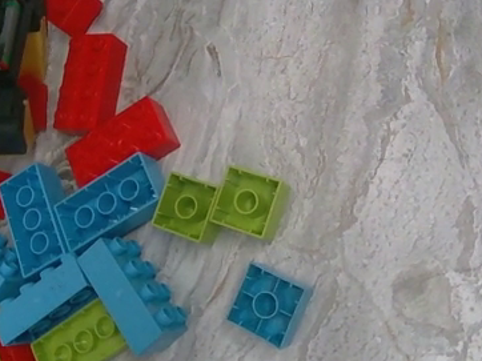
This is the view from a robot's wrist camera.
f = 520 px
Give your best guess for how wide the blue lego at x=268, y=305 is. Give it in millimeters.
Around 34 millimeters
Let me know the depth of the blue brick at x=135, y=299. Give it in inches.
Around 10.6 inches
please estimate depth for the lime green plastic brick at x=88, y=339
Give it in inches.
Around 11.8 inches
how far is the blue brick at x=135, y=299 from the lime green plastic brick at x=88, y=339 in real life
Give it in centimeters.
Around 5.4 centimeters
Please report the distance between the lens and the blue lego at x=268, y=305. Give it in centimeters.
Around 26.0 centimeters
